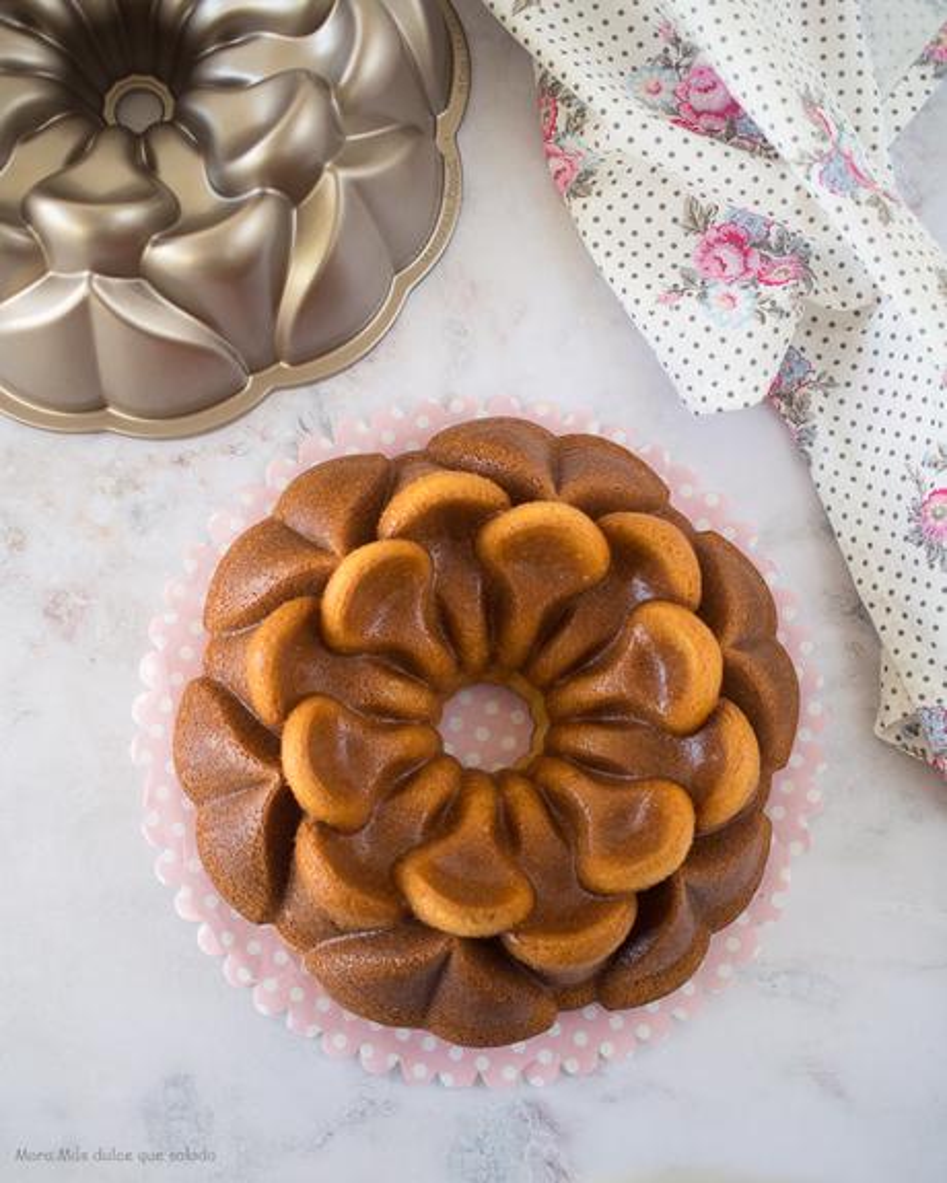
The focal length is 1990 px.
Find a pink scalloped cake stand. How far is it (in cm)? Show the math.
Pixel: (478, 745)
Edges: (157, 616), (725, 980)
Span in pixels = √((725 − 157)² + (980 − 616)²) = 675 px
True span ≈ 26.7 cm
Depth = focal length × true span / span in pixels = 1990 × 26.7 / 675 = 78.7 cm
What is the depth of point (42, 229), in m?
0.779
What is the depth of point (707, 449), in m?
0.863
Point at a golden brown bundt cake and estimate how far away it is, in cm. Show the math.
Pixel: (460, 834)
Edges: (293, 482), (682, 982)
Span in pixels = √((682 − 293)² + (982 − 482)²) = 633 px
True span ≈ 23.7 cm
Depth = focal length × true span / span in pixels = 1990 × 23.7 / 633 = 74.5 cm
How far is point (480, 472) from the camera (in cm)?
76.7
